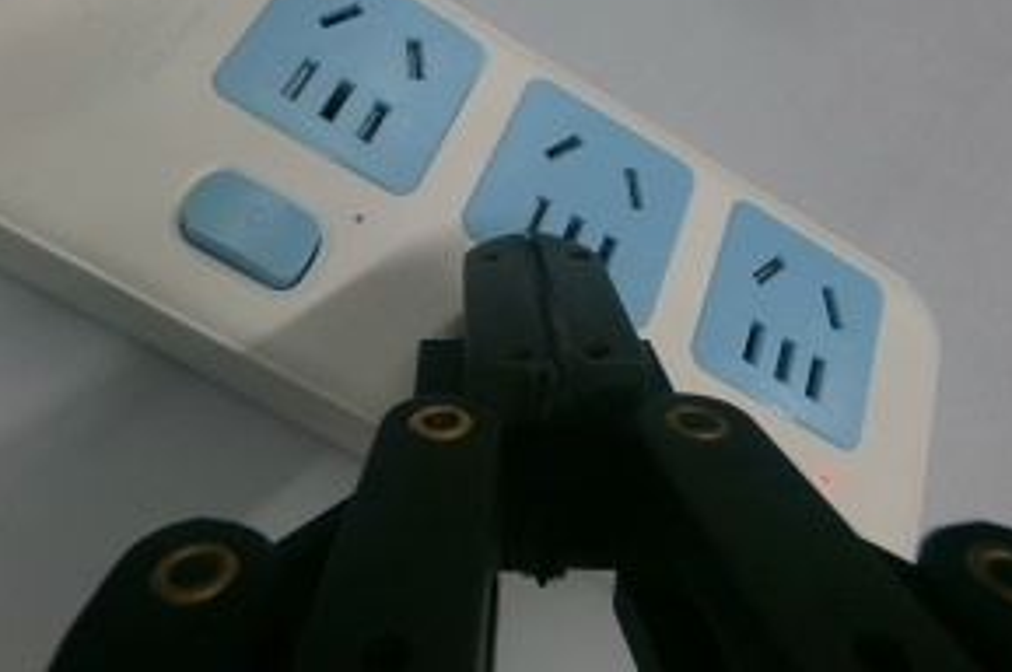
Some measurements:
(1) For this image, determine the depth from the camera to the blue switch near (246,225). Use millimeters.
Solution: 105mm
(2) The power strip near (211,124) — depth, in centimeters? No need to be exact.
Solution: 11cm
